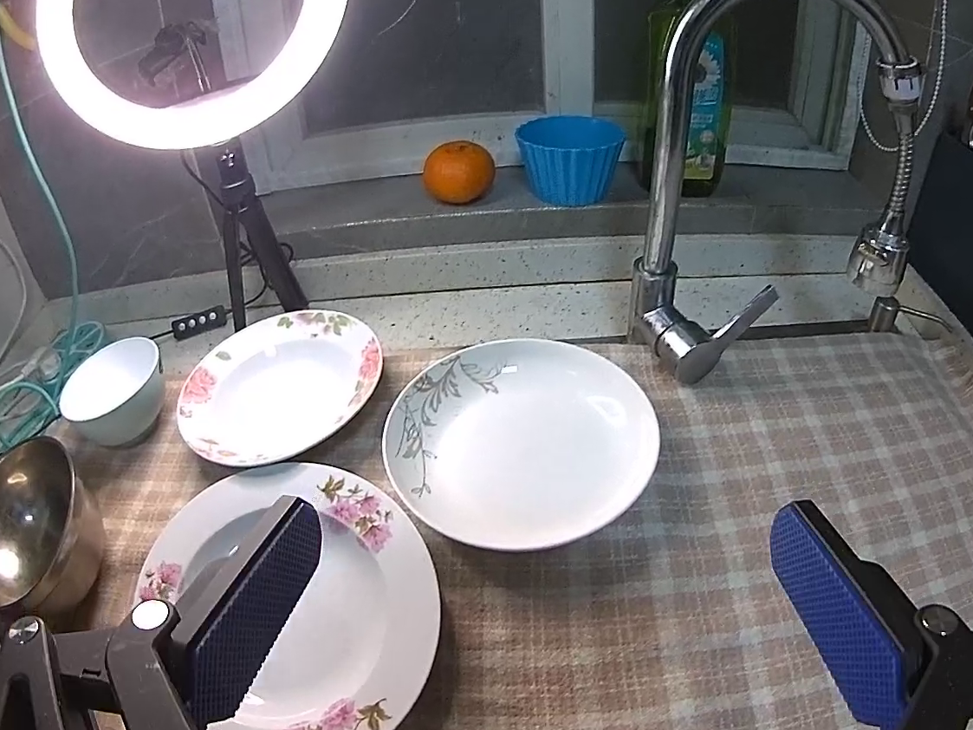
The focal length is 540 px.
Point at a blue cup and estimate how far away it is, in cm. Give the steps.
Pixel: (570, 157)
Edges: (522, 161), (618, 161)
Size in pixels = 618 - 522 = 96 px
Physical size ~ 9.4 cm
Depth = focal length * physical size / size in pixels = 540 * 9.4 / 96 = 52.9 cm
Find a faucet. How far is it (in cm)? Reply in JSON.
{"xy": [668, 165], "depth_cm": 34.7}
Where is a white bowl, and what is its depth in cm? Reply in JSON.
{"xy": [113, 387], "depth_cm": 36.7}
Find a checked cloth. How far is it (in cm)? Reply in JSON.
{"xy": [756, 438], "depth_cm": 37.1}
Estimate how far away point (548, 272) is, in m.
0.57
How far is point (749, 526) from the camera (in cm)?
31.7
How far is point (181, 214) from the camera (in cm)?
48.5
